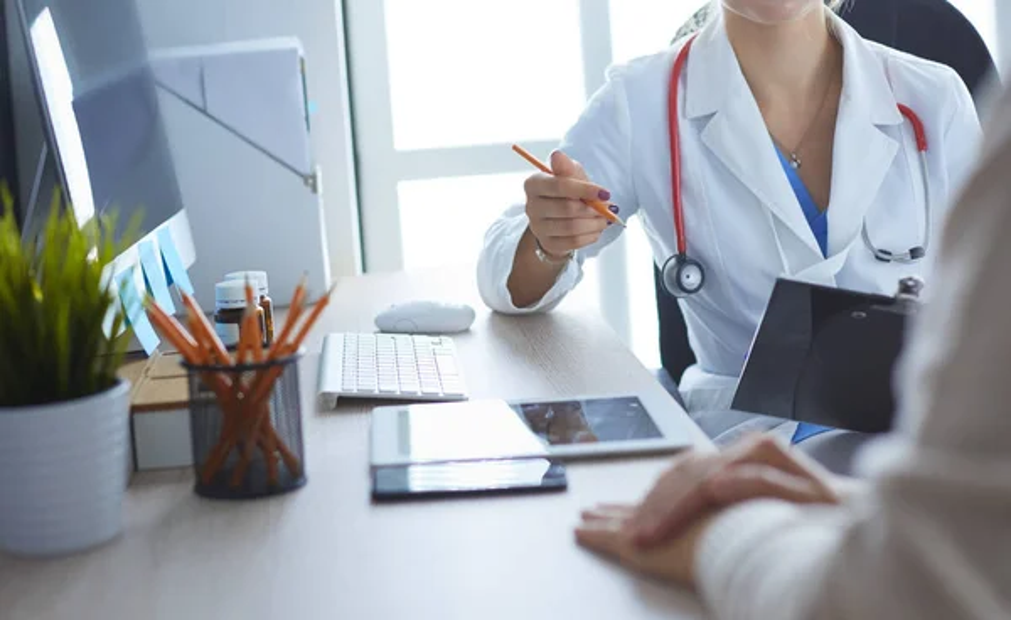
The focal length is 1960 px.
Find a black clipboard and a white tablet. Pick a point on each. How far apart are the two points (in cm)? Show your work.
Black clipboard: pixel (828, 356), depth: about 168.1 cm
White tablet: pixel (526, 425), depth: about 157.6 cm
Gap in the image plane: about 26.5 cm
Depth gap = 168.1 - 157.6 = 10.5 cm
Distance = sqrt(gap in the image plane^2 + depth gap^2) = sqrt(26.5^2 + 10.5^2) = 28.5 cm
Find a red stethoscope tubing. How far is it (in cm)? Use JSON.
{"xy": [678, 142], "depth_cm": 202.8}
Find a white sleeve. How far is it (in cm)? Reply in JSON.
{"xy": [600, 167], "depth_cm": 204.5}
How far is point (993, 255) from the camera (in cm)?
105.6
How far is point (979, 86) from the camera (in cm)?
216.1
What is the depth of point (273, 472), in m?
1.47
